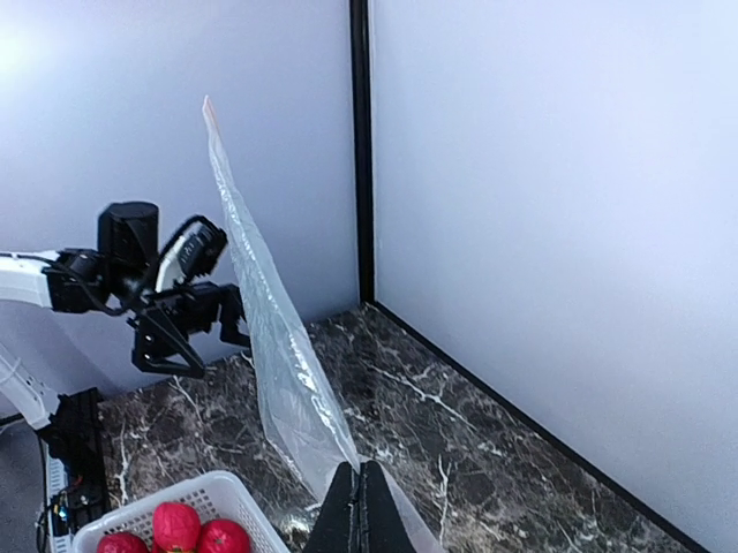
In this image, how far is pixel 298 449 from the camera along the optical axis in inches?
4.98

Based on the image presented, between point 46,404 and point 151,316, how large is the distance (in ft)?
1.17

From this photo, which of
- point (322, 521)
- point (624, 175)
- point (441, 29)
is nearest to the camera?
point (322, 521)

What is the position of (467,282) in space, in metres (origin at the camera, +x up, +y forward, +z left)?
(-0.010, 0.737, -0.209)

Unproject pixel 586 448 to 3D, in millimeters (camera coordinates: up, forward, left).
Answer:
(-299, 567, -398)

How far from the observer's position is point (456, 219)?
71.7 centimetres

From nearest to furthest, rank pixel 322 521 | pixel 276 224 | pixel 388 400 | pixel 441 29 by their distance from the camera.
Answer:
pixel 322 521 < pixel 441 29 < pixel 388 400 < pixel 276 224

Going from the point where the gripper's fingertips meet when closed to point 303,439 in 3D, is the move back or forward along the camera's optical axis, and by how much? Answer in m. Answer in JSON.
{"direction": "forward", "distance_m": 0.031}

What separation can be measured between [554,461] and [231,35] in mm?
961

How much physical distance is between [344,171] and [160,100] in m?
0.44

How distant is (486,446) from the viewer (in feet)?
2.01

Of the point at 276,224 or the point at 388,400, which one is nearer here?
the point at 388,400

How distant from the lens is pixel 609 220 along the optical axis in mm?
458

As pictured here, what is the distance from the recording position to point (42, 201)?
1.793 ft

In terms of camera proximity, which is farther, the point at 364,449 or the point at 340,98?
the point at 340,98

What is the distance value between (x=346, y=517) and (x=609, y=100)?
540 mm

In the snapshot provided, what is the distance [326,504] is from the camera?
0.235 ft

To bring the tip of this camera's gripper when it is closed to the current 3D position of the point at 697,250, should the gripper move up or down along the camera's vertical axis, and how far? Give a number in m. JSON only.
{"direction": "up", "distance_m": 0.084}

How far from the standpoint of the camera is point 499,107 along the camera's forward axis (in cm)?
55.4

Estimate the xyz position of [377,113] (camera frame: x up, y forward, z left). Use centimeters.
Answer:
(35.9, 81.5, -4.3)

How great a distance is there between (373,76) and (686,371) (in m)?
0.80

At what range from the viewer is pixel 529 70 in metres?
0.48

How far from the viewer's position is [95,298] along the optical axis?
381 millimetres

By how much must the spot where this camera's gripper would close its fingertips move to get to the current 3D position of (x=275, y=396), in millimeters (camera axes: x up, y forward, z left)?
(11, 35, 29)

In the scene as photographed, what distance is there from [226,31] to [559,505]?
100.0 cm

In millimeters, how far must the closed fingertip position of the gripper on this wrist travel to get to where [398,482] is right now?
547

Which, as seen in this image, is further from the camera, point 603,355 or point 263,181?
point 263,181
